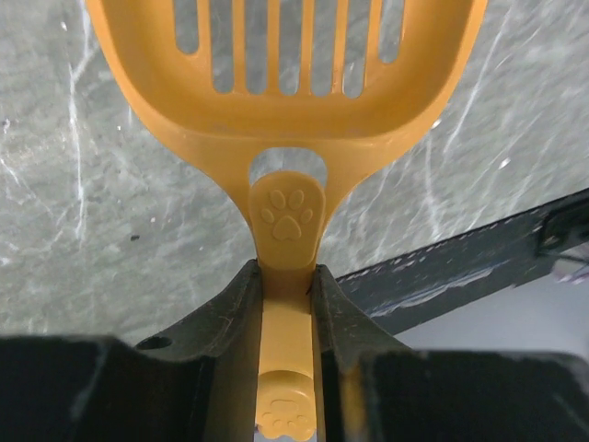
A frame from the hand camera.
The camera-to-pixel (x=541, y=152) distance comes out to 39 cm.
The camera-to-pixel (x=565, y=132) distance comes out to 39 cm.
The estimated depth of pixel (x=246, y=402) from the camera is 11 cm.
